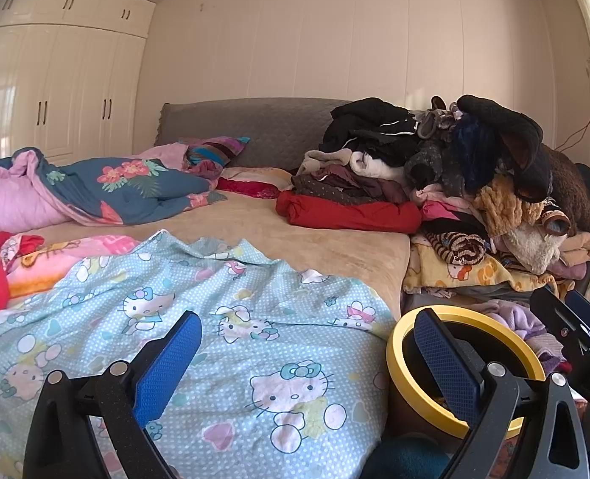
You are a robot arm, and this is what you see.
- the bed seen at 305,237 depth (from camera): 31.2 inches
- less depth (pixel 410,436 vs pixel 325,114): pixel 410,436
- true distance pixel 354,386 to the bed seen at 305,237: 21.6 inches
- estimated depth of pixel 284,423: 8.5 inches
